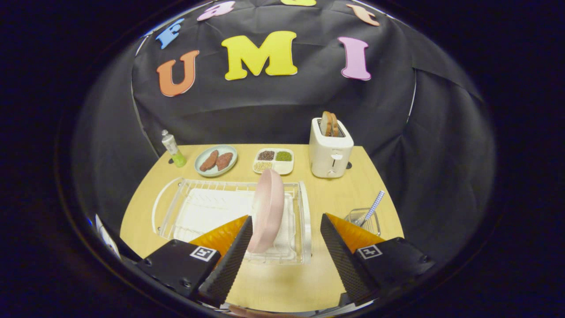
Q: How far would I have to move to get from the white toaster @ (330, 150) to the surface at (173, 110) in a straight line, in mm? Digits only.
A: 861
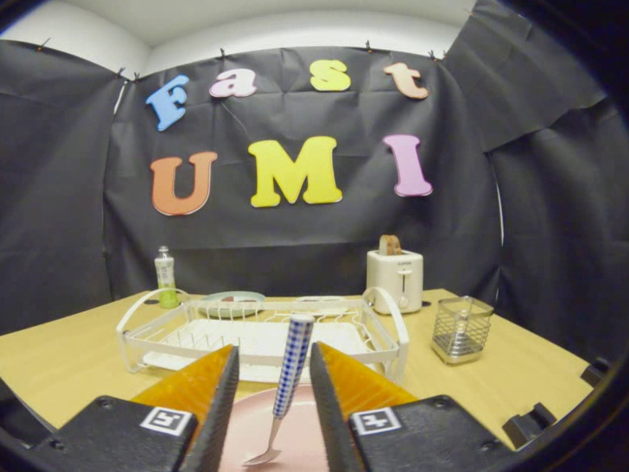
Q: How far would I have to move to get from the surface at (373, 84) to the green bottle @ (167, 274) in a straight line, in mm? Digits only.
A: 1224
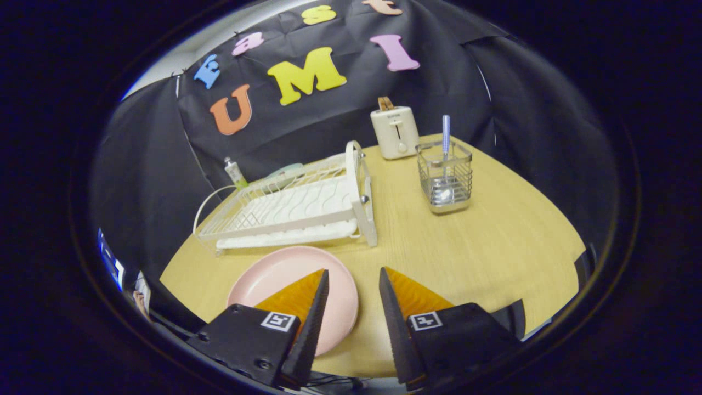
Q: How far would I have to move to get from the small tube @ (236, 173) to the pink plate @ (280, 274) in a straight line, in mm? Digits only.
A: 619
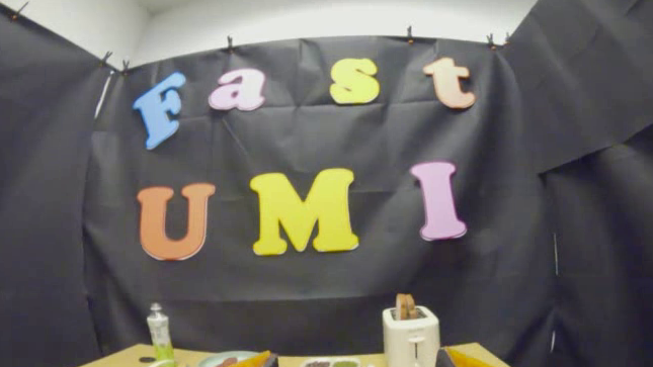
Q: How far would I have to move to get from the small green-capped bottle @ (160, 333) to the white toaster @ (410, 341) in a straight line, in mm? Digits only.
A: 658
